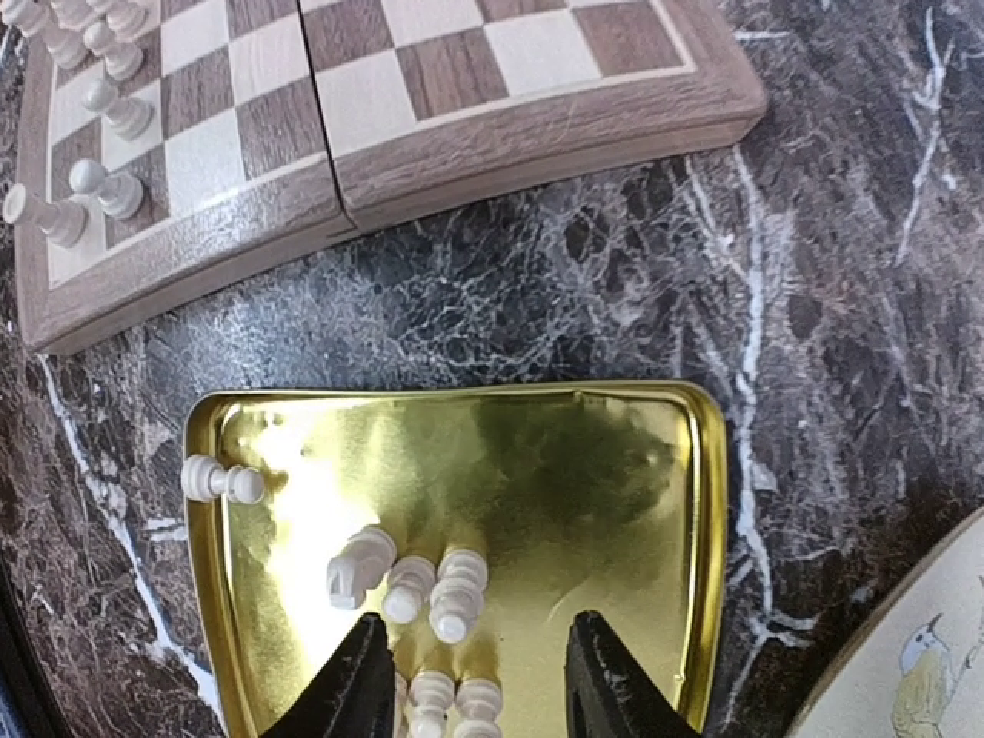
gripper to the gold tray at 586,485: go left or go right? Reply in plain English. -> To reach the gold tray at 586,485, the hand has to go right.
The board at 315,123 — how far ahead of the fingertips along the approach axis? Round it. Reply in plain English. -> The remaining forward travel before the fingers are even with the board at 315,123 is 4 in.
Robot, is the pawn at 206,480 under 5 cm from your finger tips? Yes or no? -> no
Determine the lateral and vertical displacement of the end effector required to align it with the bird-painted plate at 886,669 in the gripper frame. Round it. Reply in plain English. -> To line the gripper up with the bird-painted plate at 886,669 in its own frame, it should move 7 in to the right and 3 in down.
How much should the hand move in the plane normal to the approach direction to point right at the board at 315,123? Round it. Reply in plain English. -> The alignment correction needed for the board at 315,123 in the end effector's frame is 2 in to the left and 4 in up.
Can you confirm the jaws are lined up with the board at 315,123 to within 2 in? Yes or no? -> no
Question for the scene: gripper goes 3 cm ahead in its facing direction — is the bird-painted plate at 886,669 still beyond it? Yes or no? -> no
